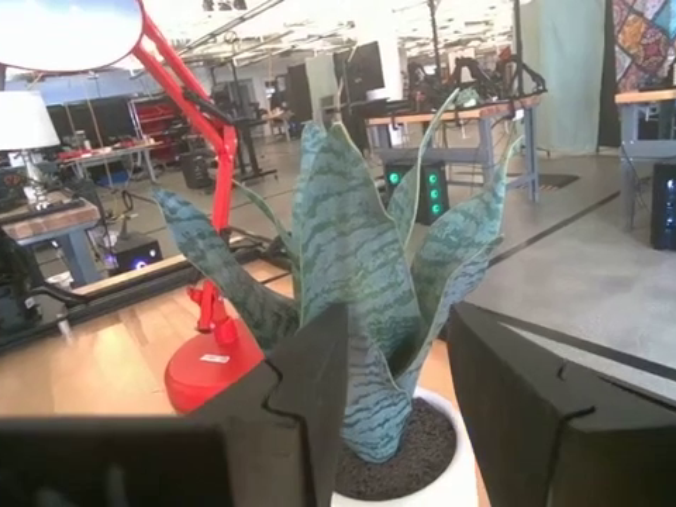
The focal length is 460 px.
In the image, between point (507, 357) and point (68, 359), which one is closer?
point (507, 357)

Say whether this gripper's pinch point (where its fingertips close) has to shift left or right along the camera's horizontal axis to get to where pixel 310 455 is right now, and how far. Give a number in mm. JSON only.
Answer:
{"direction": "left", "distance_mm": 20}

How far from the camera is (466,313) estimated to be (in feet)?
0.32

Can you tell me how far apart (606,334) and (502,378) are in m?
2.23

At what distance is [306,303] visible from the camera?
0.17 m

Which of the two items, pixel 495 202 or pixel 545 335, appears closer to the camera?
pixel 495 202

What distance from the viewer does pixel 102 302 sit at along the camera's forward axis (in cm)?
71.9

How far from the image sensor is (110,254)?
2628mm

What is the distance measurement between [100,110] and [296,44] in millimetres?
2003

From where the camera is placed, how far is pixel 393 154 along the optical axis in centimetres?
396.3

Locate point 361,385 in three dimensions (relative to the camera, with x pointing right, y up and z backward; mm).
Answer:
(11, -58, -201)

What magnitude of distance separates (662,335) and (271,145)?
3852mm

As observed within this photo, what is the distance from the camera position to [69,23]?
277 mm

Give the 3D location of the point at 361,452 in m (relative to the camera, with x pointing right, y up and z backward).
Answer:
(0.012, -0.101, -0.231)

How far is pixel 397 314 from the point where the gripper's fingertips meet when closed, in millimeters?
81

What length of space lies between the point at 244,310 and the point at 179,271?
61.7 centimetres

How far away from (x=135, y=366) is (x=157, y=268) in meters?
0.32

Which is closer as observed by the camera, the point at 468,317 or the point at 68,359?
the point at 468,317

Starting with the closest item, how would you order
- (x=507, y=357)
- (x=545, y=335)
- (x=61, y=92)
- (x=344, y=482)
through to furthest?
(x=507, y=357), (x=344, y=482), (x=545, y=335), (x=61, y=92)

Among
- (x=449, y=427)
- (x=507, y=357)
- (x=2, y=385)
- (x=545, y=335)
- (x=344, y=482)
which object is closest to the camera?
(x=507, y=357)

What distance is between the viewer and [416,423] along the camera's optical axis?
25.6cm

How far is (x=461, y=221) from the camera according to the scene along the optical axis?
24.6 cm

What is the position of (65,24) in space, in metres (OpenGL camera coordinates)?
(-0.161, 0.136, -0.277)

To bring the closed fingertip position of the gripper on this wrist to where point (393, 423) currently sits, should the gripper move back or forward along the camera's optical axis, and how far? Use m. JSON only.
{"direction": "forward", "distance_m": 0.117}

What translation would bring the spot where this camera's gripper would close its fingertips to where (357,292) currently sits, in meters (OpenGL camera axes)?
(-0.009, 0.004, -0.064)

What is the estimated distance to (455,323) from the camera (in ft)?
0.33

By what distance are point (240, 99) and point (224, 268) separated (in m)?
4.85
